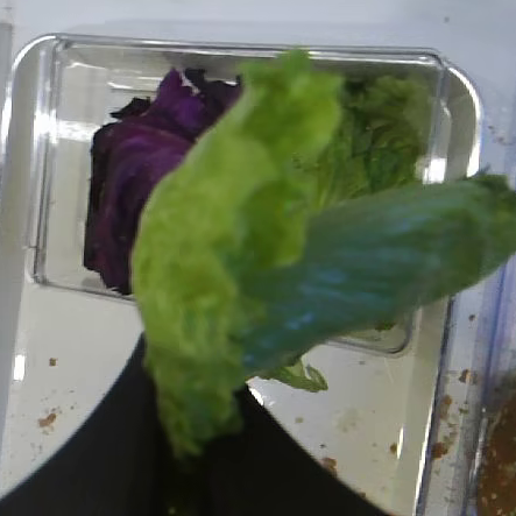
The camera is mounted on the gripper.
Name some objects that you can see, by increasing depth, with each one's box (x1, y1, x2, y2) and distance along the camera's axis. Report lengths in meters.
- purple cabbage: [83, 69, 241, 295], 0.287 m
- clear plastic tray: [30, 35, 481, 354], 0.343 m

